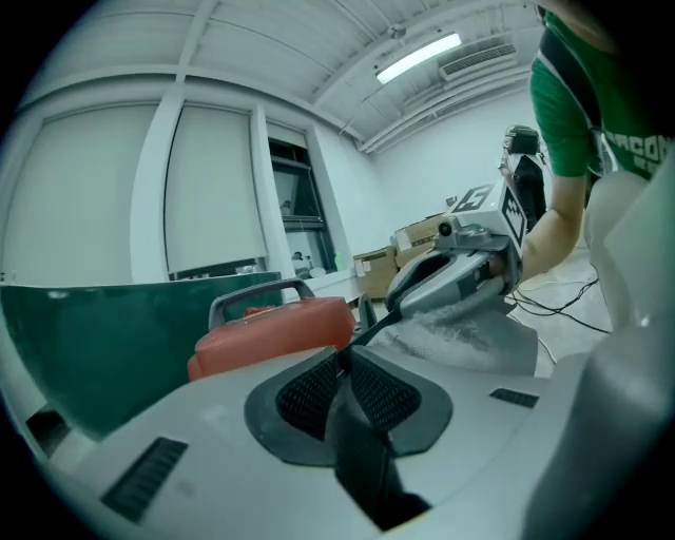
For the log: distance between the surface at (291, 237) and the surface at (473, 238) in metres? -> Roughly 1.74 m.
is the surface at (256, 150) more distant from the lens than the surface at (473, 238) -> Yes.
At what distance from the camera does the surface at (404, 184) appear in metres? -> Roughly 2.48 m.
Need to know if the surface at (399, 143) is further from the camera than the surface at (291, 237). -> Yes.
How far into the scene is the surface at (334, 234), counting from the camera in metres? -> Roughly 1.86 m.
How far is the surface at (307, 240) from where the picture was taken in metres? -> Roughly 1.87 m.
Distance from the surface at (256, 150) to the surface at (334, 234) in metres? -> Roughly 1.22 m.
